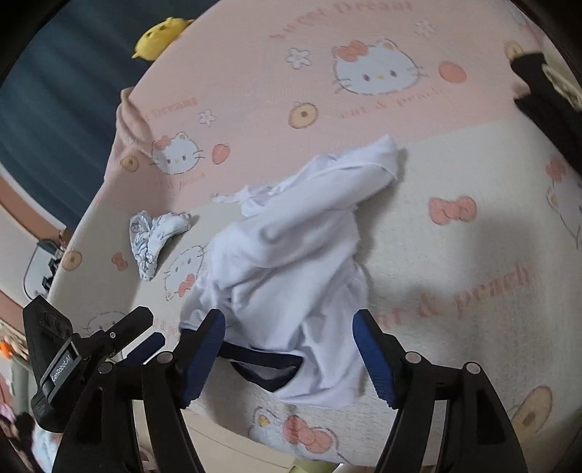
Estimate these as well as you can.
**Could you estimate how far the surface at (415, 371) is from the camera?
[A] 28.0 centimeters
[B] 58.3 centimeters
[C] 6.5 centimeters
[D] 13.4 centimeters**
[C] 6.5 centimeters

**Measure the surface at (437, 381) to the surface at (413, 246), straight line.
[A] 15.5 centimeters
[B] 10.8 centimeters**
[A] 15.5 centimeters

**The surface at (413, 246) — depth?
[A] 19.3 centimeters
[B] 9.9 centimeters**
[A] 19.3 centimeters

